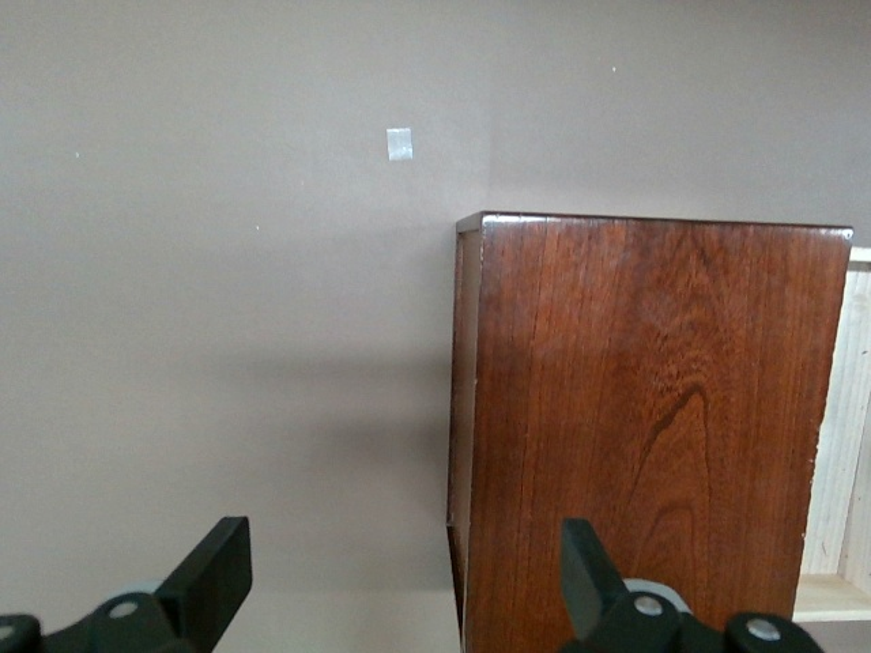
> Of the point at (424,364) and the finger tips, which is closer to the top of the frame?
The point at (424,364)
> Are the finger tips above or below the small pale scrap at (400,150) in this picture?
Below
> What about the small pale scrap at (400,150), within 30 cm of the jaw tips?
No
